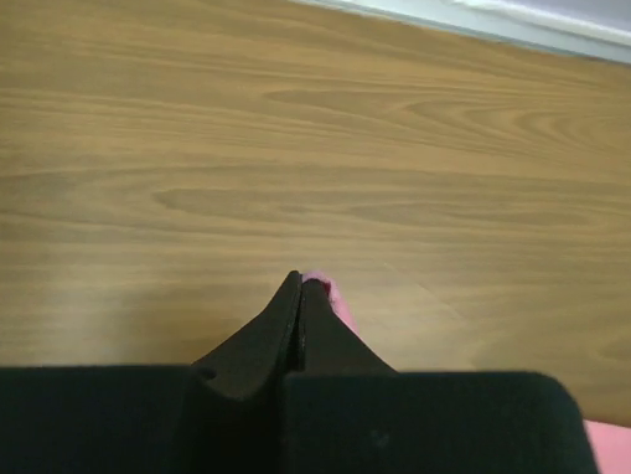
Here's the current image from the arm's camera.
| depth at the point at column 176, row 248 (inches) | 10.5 |
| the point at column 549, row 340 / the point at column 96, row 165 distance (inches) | 12.3 |
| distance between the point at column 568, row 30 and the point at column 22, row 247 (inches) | 17.4 |
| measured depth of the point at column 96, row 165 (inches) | 10.3 |
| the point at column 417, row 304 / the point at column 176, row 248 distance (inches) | 5.9 |
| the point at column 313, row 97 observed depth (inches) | 12.2 |
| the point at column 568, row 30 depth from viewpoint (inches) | 16.1 |
